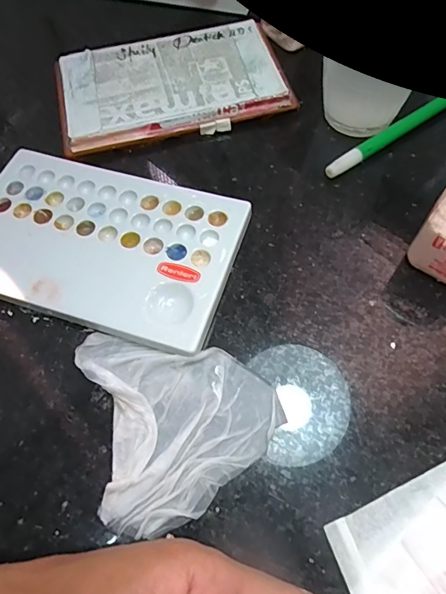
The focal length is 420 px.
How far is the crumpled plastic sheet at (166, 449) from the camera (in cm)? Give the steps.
Opposite edges: (76, 349), (284, 421)
Actual size ≈ 10.0 cm
Apparent size = √((284 − 76)² + (421 − 349)²) = 220 px
Distance from the camera = focal length × actual size / apparent size = 420 × 10.0 / 220 = 19.1 cm
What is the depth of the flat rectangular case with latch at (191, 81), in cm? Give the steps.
Opposite edges: (59, 110), (279, 64)
Actual size ≈ 15.2 cm
Apparent size = √((279 − 59)² + (110 − 64)²) = 225 px
Distance from the camera = focal length × actual size / apparent size = 420 × 15.2 / 225 = 28.4 cm
